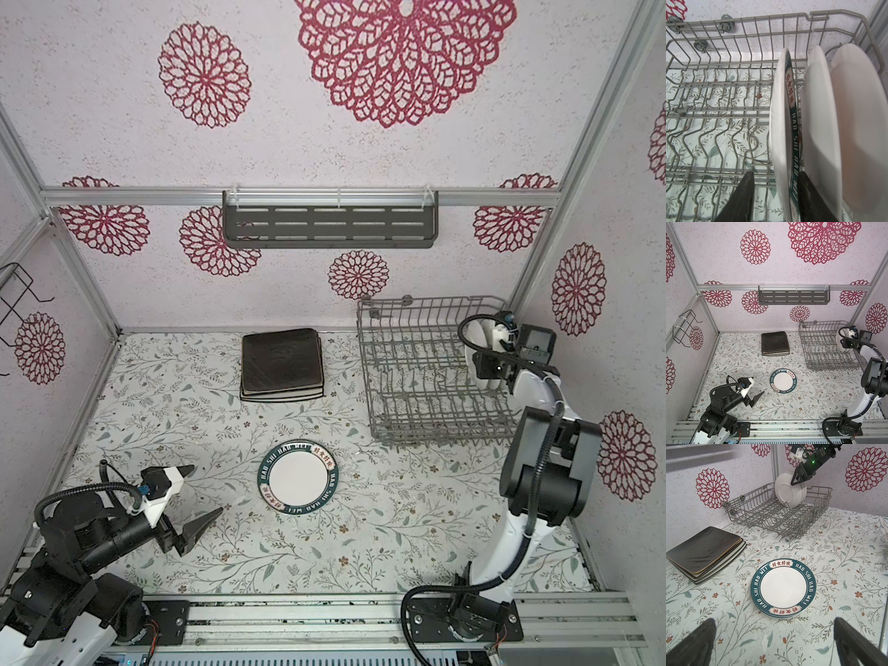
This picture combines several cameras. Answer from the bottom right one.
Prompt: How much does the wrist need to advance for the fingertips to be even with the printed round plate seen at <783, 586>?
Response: Roughly 0.22 m.

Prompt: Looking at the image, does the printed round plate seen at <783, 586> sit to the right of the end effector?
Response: Yes.

